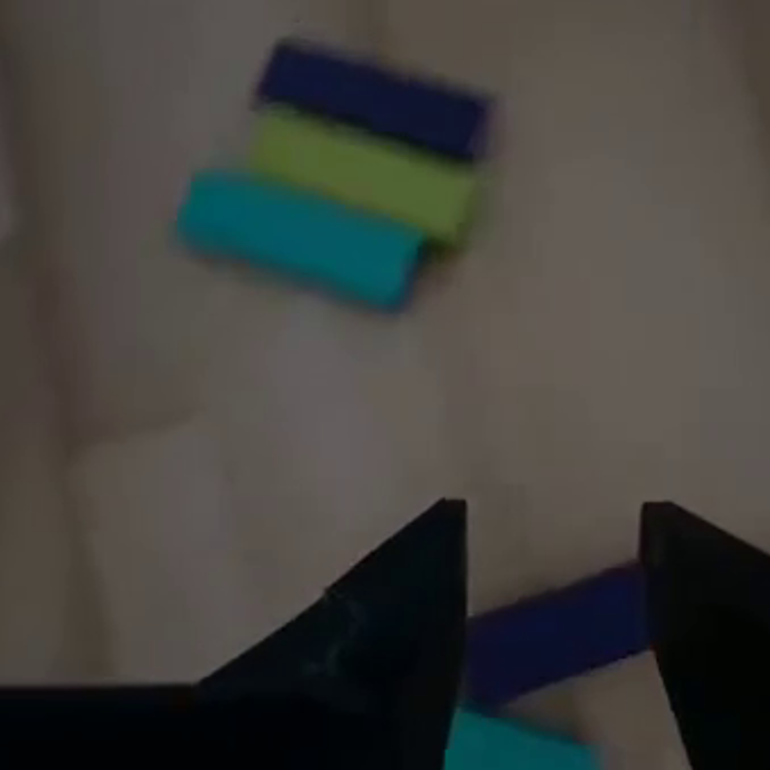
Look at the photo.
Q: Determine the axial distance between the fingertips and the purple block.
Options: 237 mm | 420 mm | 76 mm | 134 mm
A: 76 mm
